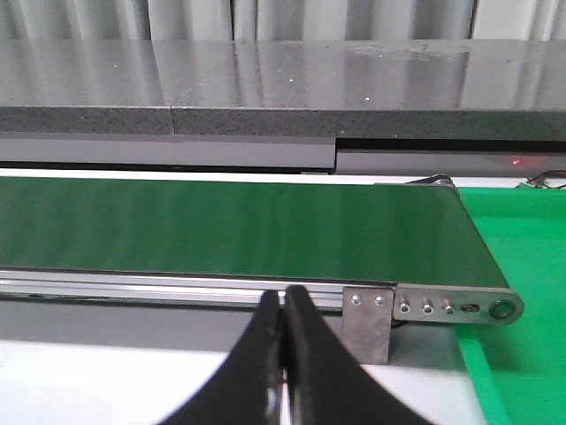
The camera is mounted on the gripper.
Q: When the green tray at (516,363) is moved to the metal bracket, does it go right or left in the photo?
A: left
Q: Is the metal bracket too wide for the robot's fingers, which open to 5 cm? Return a boolean.
A: false
